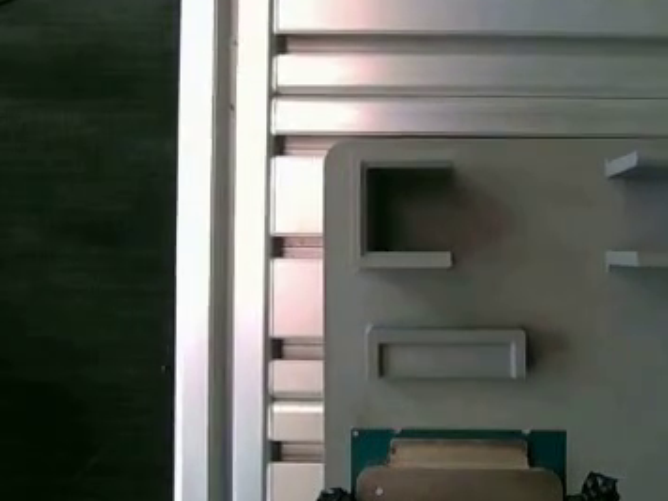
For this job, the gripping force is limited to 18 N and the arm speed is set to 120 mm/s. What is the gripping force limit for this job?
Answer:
The gripping force limit is 18 N.
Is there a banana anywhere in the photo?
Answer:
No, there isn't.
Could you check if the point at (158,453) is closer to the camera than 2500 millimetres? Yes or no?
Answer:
Yes.
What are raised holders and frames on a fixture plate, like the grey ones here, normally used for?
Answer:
Holding parts in place.
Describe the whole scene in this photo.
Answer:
A grey plate with rounded corners and raised holders sits on a silvery, slotted metal surface. A green, board-like item with a tan piece over it shows at the bottom edge, along with some dark parts. The left side of the view is a dark, nearly black area.
